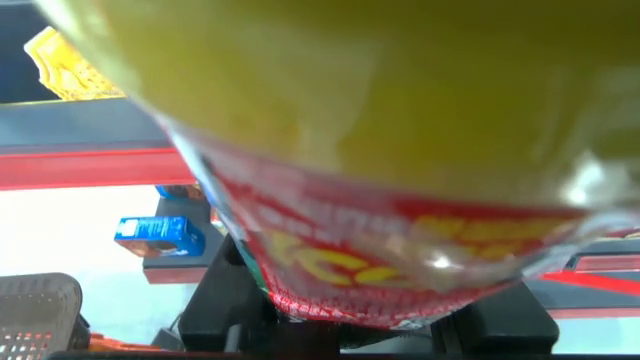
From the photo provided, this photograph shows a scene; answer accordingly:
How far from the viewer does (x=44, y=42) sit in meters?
0.28

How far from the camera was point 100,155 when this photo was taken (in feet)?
1.01

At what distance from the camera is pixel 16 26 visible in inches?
10.61

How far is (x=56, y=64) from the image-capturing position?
0.30m

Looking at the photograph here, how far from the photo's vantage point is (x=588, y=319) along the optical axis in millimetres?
1011

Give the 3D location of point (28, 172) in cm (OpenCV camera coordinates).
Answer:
(-27.9, -0.7, 31.7)

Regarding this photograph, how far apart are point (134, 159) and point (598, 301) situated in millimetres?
1226

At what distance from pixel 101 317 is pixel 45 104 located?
99.8cm

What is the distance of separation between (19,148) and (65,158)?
1.73 inches

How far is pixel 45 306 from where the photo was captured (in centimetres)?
30.8

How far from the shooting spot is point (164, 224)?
0.60 meters

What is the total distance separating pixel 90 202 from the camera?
1.15 meters

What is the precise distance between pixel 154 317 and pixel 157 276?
50.4cm

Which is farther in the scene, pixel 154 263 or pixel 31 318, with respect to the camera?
pixel 154 263

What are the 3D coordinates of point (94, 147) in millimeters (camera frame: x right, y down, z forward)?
(-210, -30, 308)

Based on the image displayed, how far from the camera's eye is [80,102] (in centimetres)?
33.6

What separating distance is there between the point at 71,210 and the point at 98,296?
32.6 cm

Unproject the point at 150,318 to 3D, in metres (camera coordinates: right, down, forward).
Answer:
(-0.543, 0.443, 1.056)

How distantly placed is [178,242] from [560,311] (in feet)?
3.42
